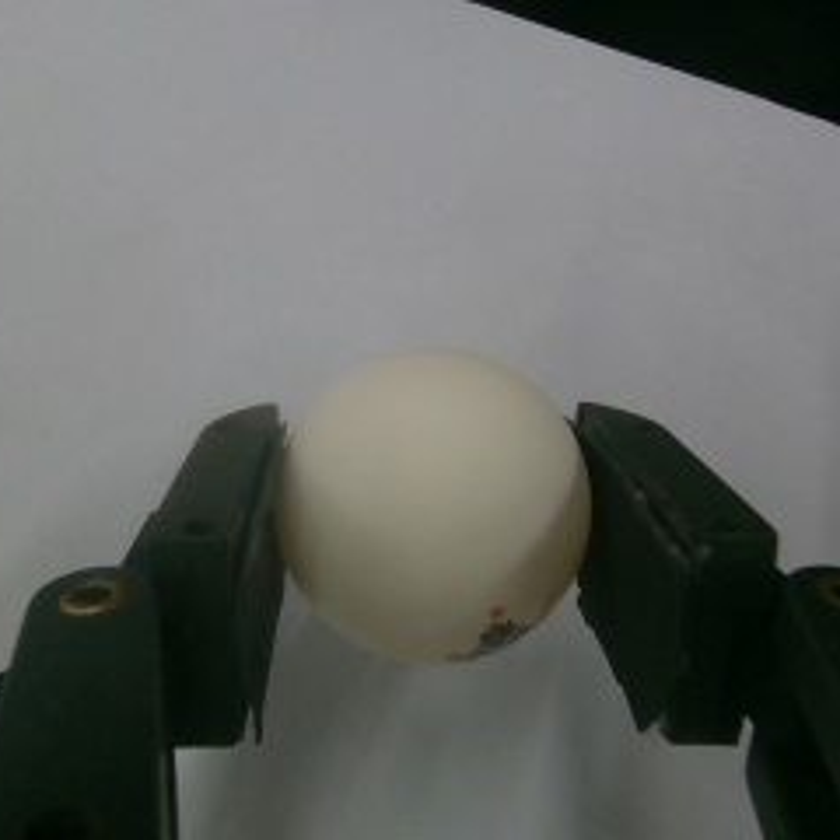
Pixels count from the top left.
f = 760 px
Q1. Estimate the white table tennis ball's real width, not how big it looks in the image. Use inches.
A1. 1.3 inches

